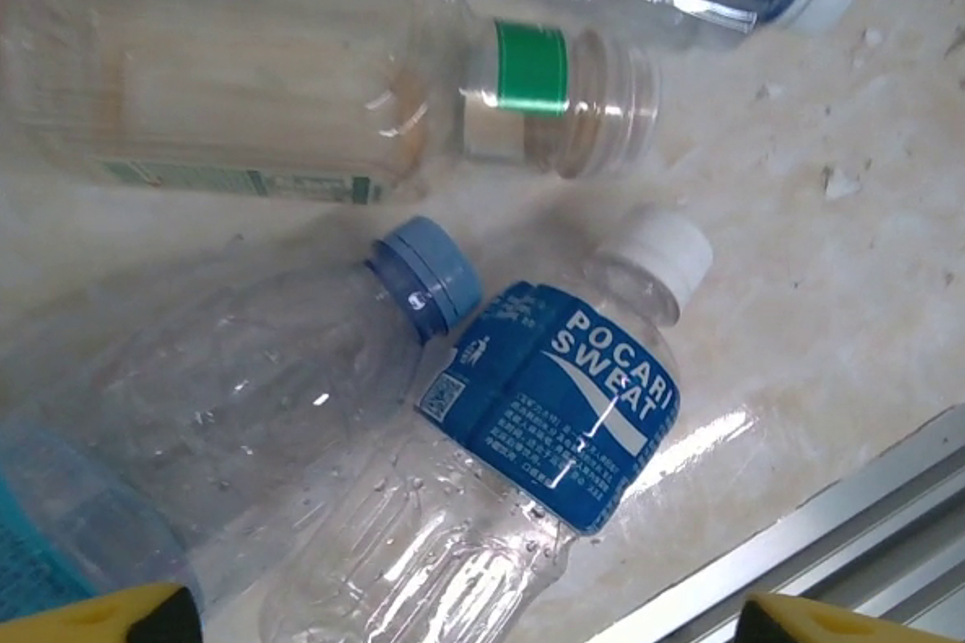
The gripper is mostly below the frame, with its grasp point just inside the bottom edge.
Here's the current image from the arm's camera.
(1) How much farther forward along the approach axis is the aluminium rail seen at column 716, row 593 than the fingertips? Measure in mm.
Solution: Looks like 109 mm.
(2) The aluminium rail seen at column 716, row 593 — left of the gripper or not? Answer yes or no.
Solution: No.
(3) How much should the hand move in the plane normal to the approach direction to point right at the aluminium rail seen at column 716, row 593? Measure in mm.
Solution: Shift 93 mm to the right and 99 mm down.
